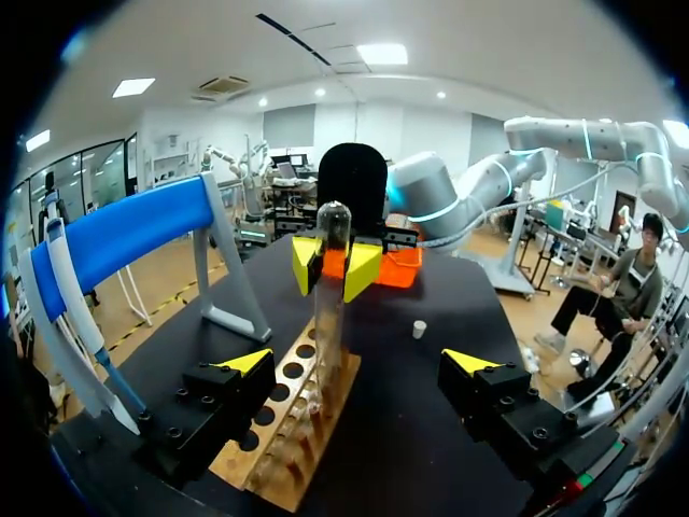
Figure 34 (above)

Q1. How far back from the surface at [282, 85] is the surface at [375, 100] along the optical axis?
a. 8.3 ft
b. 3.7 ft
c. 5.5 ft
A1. b.

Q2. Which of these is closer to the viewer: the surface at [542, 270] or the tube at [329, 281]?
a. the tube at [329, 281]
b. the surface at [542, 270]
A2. a.

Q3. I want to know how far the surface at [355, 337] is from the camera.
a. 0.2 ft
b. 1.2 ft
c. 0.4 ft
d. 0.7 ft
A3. b.

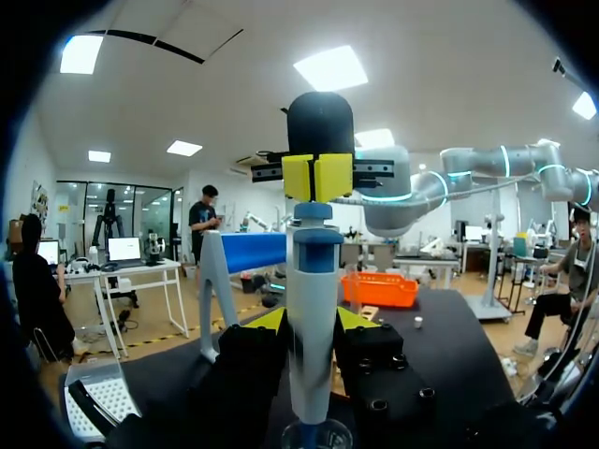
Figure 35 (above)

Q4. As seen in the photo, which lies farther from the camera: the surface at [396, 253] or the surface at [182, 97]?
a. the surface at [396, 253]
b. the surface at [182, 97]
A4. a.

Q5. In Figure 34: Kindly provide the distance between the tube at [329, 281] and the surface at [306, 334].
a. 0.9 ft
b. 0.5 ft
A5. b.

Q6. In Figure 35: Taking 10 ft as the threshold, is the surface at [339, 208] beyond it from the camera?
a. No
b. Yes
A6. b.

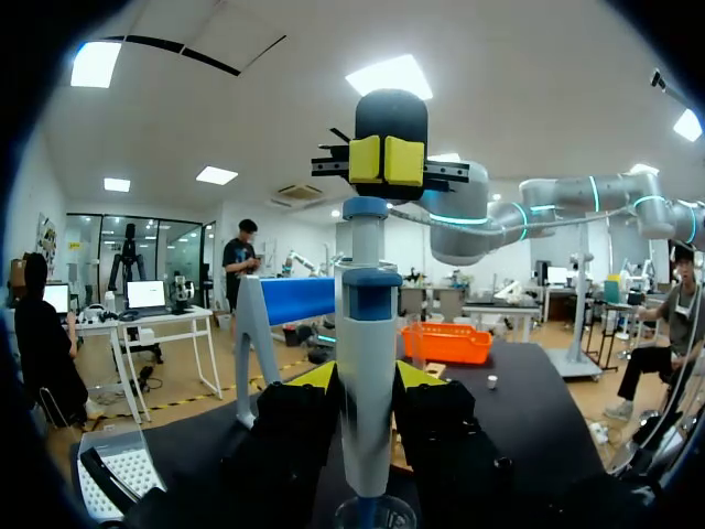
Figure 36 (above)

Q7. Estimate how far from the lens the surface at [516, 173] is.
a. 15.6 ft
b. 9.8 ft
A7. b.

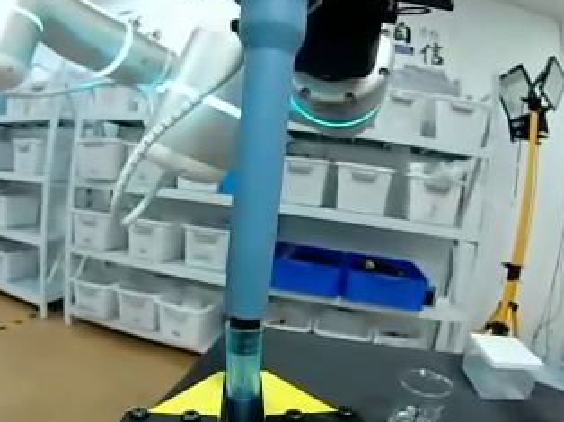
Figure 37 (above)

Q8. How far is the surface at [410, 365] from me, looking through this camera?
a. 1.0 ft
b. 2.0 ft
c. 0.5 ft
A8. b.

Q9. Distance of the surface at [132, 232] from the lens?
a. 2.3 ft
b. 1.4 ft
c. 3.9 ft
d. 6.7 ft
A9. d.

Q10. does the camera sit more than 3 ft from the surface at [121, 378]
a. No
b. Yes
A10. b.

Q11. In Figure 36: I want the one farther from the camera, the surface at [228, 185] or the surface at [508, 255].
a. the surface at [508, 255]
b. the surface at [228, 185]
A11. a.

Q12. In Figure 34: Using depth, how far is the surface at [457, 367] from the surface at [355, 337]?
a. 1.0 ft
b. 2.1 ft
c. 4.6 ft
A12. a.

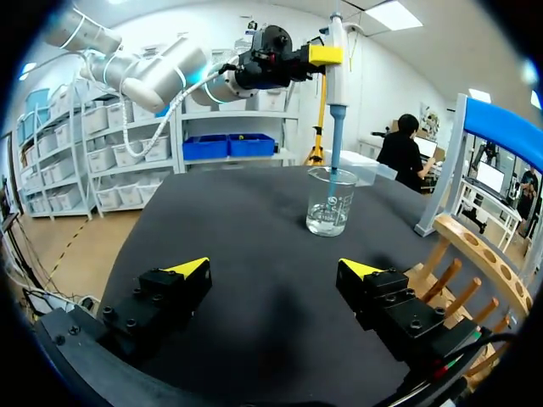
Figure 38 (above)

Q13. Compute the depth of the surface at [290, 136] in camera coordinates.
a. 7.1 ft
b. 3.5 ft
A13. a.

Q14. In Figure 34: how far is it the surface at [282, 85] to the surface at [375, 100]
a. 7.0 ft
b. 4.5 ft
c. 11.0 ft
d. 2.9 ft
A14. a.

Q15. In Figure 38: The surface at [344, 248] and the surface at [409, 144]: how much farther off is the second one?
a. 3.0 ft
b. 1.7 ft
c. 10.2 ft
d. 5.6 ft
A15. a.

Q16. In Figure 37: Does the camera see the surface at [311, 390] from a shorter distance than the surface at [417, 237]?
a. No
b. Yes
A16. b.

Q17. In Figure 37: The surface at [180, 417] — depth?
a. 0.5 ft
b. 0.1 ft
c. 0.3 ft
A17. c.

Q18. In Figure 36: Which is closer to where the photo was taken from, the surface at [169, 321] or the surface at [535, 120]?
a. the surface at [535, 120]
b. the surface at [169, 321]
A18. b.

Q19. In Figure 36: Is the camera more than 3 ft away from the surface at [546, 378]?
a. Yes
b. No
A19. b.

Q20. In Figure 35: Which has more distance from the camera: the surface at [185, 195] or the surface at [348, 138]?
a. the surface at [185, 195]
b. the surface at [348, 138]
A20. a.

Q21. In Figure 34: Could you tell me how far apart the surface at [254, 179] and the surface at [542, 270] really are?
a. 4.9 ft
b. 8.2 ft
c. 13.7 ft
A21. c.

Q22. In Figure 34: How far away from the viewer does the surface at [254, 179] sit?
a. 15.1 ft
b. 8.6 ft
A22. b.

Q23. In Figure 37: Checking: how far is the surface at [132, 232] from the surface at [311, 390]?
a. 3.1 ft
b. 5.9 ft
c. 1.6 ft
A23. b.

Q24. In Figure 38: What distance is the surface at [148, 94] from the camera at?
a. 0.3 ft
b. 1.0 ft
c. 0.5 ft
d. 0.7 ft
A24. d.

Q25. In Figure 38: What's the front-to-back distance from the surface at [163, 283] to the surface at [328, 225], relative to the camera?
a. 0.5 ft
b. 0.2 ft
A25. a.

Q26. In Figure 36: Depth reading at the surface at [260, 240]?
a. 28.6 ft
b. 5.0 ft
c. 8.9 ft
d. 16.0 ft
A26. d.

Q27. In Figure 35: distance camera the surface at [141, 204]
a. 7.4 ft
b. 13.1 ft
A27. b.

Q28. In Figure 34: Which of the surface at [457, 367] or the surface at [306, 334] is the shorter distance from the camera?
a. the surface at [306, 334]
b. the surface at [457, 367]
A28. b.

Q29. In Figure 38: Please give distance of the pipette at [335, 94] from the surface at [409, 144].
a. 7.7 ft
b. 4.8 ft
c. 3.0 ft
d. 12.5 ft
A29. b.

